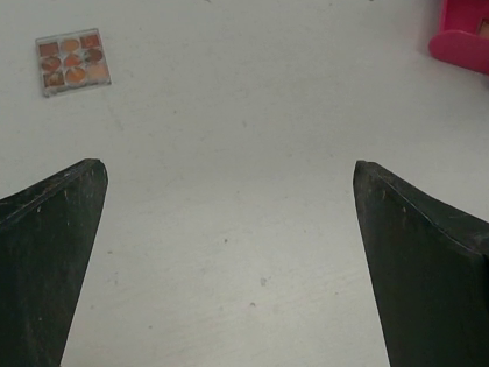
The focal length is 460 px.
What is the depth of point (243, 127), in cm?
44.7
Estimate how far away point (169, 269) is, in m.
0.365
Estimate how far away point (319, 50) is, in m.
0.513
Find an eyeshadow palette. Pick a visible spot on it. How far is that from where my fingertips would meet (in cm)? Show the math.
Where the fingertips would meet: pixel (227, 171), depth ≈ 14.9 cm
Eyeshadow palette: pixel (72, 63), depth ≈ 46.8 cm
Forward = object depth − fingertip depth = 46.8 − 14.9 = 31.9 cm
Right of the fingertips ≈ -17.0 cm
Down from the fingertips ≈ -7.4 cm
Distance = √(forward² + right² + down²) = √(31.9² + (-17.0)² + (-7.4)²) = 36.9 cm
